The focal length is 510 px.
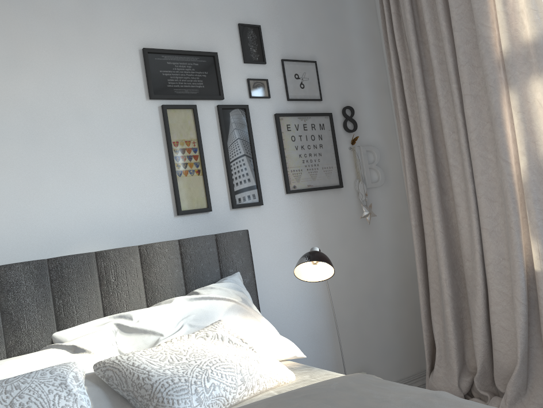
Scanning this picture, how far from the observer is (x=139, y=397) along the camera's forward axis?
4.49 feet

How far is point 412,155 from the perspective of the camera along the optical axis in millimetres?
2657

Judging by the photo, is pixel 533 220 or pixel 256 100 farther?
pixel 256 100

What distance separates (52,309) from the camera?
72.8 inches

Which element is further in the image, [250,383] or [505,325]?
[505,325]

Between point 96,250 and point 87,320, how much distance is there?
320mm

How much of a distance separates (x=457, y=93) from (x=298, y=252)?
3.54 ft

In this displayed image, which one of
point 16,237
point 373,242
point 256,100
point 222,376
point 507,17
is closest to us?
point 222,376

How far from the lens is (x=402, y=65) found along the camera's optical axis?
2647 mm

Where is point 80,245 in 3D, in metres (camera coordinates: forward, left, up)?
(2.08, 0.77, -0.17)

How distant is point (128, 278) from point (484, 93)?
5.67ft

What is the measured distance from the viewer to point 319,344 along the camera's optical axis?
8.54 feet

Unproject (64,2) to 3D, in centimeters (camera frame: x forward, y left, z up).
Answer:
(217, 87, 84)

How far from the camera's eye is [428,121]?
2.50 m

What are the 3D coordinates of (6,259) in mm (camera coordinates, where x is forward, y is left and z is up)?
(1940, 1001, -210)

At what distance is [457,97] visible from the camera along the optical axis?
237 cm

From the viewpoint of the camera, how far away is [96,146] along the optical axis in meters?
2.16

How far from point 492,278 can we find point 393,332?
0.78 m

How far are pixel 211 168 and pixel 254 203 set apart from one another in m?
0.27

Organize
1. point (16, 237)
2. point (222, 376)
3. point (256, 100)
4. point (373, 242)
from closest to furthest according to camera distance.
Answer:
point (222, 376) < point (16, 237) < point (256, 100) < point (373, 242)

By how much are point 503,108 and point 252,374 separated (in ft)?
5.04

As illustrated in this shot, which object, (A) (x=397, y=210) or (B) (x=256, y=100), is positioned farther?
(A) (x=397, y=210)

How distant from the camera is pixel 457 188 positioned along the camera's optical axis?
2.41 m
